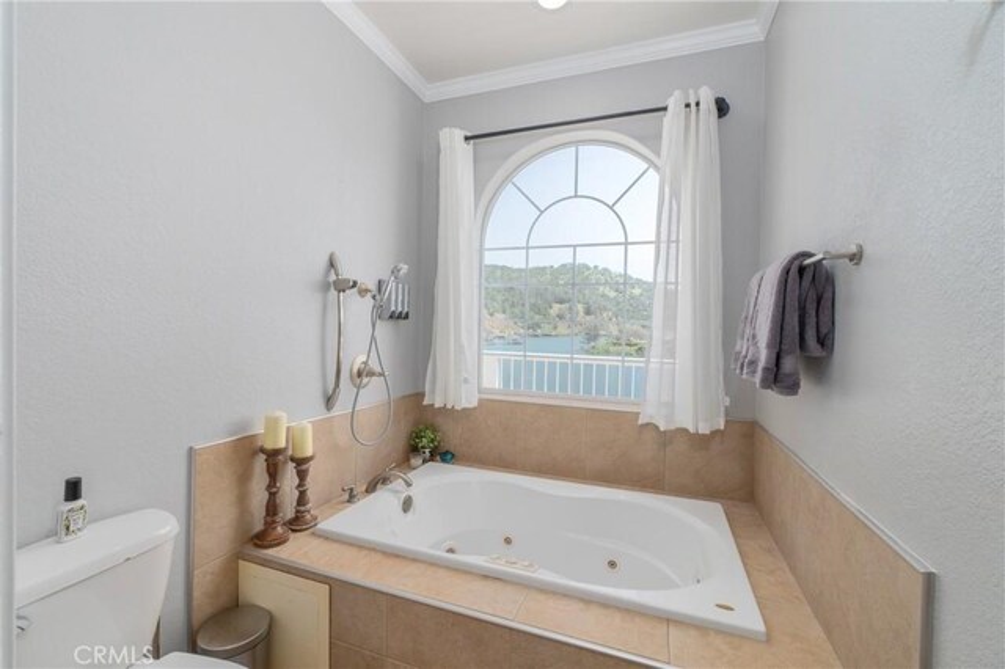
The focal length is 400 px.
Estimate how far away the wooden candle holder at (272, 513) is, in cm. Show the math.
Opposite edges: (273, 449), (269, 548)
Actual size ~ 35.7 cm
Size in pixels = sqrt((273 - 269)**2 + (548 - 449)**2) = 99 px
Depth = focal length * actual size / size in pixels = 400 * 35.7 / 99 = 144.2 cm
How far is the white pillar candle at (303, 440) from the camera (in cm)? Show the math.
Opposite edges: (301, 421), (302, 458)
Actual size ~ 13.8 cm
Size in pixels = sqrt((302 - 301)**2 + (458 - 421)**2) = 37 px
Depth = focal length * actual size / size in pixels = 400 * 13.8 / 37 = 149.2 cm
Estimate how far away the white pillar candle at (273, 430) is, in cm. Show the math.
Opposite edges: (275, 411), (273, 450)
Actual size ~ 13.7 cm
Size in pixels = sqrt((275 - 273)**2 + (450 - 411)**2) = 39 px
Depth = focal length * actual size / size in pixels = 400 * 13.7 / 39 = 140.5 cm
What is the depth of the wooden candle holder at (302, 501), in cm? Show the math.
Opposite edges: (302, 457), (301, 532)
Actual size ~ 29.0 cm
Size in pixels = sqrt((302 - 301)**2 + (532 - 457)**2) = 75 px
Depth = focal length * actual size / size in pixels = 400 * 29.0 / 75 = 154.7 cm
